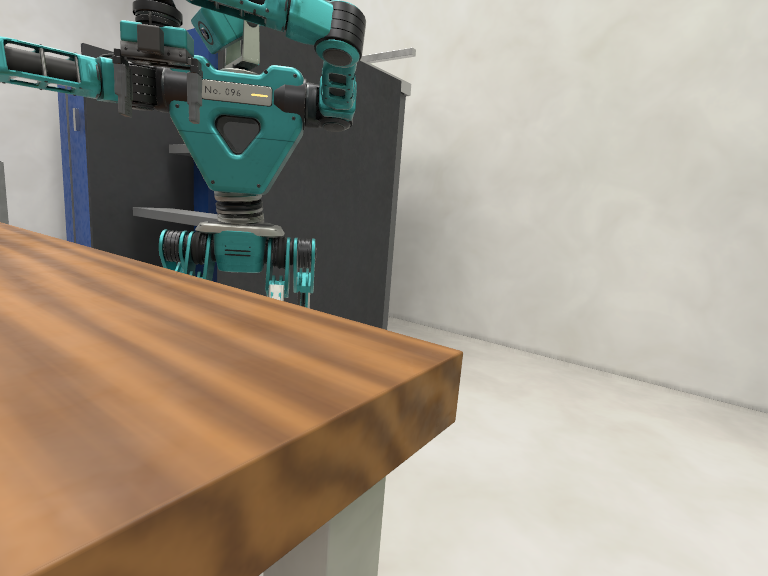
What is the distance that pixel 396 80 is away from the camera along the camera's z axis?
7.973 ft

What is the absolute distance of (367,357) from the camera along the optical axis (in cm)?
30.6

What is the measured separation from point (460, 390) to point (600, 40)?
2092 mm

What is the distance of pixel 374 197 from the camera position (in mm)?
2451

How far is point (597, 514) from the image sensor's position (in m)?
1.339

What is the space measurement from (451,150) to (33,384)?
10.033ft

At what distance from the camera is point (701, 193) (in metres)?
2.248

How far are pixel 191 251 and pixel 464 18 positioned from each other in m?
2.658

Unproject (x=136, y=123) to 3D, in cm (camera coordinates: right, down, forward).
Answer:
(-142.0, -94.3, 249.3)

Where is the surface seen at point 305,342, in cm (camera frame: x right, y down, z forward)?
(-5.9, 4.1, 32.7)

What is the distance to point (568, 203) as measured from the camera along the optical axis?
2629mm

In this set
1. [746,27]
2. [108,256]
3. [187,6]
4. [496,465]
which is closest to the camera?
[108,256]

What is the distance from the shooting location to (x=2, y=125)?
12.831 ft

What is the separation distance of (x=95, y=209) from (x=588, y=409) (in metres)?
2.782

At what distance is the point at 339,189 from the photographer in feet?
7.244

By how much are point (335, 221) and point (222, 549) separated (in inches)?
82.98

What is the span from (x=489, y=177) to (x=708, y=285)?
137.9cm

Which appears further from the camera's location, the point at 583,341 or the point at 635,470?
the point at 583,341

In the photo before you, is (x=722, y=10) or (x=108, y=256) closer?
(x=108, y=256)

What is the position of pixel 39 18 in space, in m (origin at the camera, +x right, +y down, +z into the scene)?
(-3.162, -2.474, 3.990)

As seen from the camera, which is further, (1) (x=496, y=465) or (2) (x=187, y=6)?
(2) (x=187, y=6)

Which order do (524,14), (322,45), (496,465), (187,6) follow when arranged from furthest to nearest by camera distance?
1. (187,6)
2. (524,14)
3. (496,465)
4. (322,45)

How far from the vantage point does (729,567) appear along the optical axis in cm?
116.9
